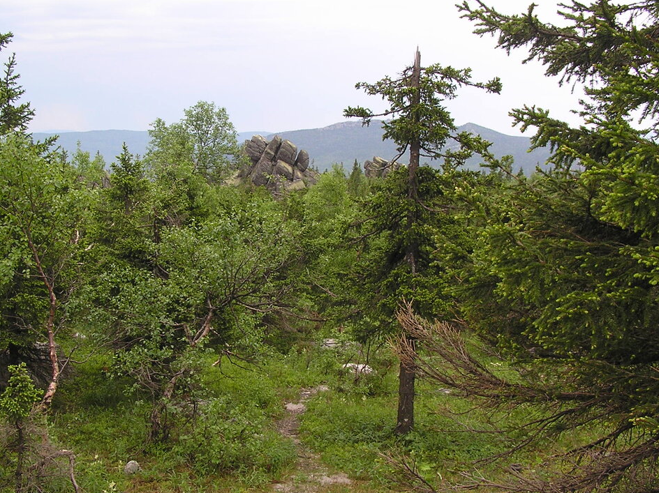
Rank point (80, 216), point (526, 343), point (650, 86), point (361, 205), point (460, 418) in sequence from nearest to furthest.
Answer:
point (650, 86) → point (526, 343) → point (80, 216) → point (361, 205) → point (460, 418)

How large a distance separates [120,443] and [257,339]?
16.6 ft

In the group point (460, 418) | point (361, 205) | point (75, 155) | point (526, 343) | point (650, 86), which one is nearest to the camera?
point (650, 86)

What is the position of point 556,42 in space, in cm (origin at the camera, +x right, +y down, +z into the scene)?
(363, -330, 837)

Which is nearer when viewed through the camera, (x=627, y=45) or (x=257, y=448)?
(x=627, y=45)

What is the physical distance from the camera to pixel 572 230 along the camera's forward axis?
268 inches

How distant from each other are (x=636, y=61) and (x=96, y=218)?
16.7 m

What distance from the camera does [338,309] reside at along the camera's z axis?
671 inches

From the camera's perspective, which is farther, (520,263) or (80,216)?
(80,216)

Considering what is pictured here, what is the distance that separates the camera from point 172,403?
1390 cm

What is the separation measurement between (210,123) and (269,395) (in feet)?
170

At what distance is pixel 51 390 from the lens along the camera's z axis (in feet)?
35.8

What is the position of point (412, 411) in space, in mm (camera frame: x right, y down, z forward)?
(2729, 5523, 17008)

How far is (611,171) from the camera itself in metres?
5.27

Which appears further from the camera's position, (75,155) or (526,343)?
(75,155)

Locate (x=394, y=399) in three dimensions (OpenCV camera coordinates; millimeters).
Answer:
(2828, 6751, 22342)

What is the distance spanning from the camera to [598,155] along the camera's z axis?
7664mm

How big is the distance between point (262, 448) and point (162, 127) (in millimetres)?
50504

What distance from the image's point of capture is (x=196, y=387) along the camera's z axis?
16691 millimetres

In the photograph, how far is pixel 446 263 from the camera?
27.9ft

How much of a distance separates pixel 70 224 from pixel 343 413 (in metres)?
12.3

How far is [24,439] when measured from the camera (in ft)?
30.8

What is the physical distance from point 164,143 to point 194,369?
44.5 m
